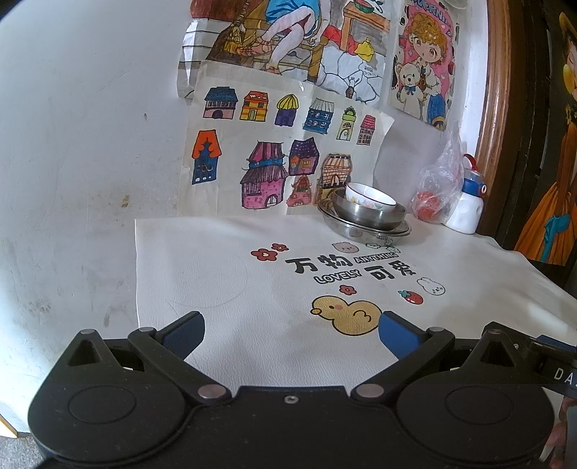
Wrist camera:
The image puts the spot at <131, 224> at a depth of 34.8 cm.
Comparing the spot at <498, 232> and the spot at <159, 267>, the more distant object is the spot at <498, 232>.
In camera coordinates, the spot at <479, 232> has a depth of 64.0 cm.
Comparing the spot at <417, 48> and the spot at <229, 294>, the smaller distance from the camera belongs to the spot at <229, 294>.
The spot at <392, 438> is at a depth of 4.3 cm.
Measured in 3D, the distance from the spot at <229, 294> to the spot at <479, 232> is 72.4 cm.
